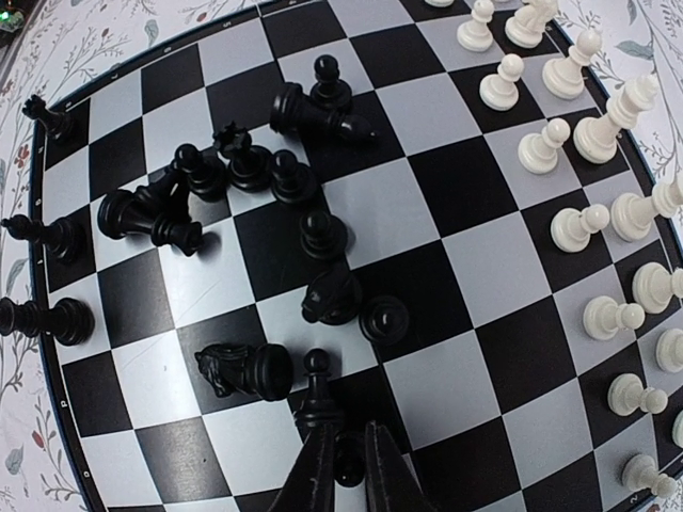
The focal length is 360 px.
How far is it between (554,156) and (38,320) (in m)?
0.19

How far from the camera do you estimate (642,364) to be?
4.05 inches

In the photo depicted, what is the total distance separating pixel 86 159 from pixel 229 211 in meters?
0.08

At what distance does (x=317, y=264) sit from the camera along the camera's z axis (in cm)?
11.8

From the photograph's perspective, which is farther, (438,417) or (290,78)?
(290,78)

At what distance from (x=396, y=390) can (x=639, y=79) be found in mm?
132

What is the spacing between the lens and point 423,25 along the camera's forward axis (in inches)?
5.41

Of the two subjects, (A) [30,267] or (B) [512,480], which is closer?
(B) [512,480]

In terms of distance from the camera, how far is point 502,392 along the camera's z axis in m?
0.11

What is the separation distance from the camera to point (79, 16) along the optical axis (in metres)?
0.18

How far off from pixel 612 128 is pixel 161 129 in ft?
0.58

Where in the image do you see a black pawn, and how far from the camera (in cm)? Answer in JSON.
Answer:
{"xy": [317, 389], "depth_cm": 10.3}

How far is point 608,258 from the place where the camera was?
0.367ft

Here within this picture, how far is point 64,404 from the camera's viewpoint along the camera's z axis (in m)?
0.11

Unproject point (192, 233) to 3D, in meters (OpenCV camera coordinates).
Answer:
(-0.050, -0.007, 0.113)

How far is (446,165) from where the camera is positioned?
0.12 metres

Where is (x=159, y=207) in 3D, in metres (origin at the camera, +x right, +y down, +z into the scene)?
(-0.063, -0.016, 0.114)
